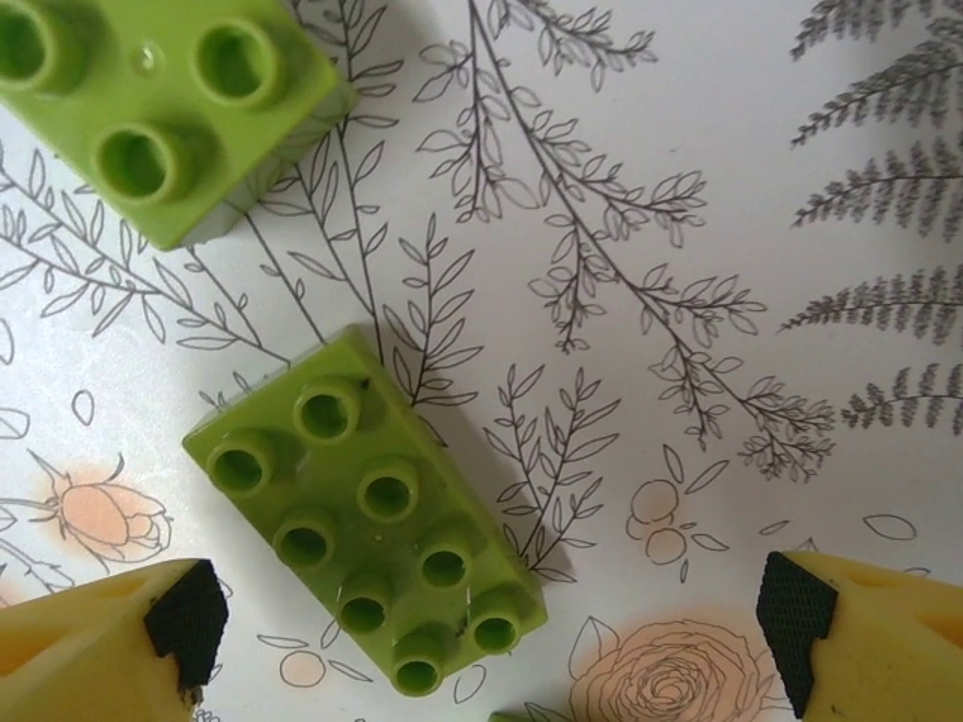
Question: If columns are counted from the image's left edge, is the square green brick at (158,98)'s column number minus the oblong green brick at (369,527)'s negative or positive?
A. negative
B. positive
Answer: A.

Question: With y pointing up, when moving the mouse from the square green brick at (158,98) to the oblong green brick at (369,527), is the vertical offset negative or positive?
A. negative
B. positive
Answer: A.

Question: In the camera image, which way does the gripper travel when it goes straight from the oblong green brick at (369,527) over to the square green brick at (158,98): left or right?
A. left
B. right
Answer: A.

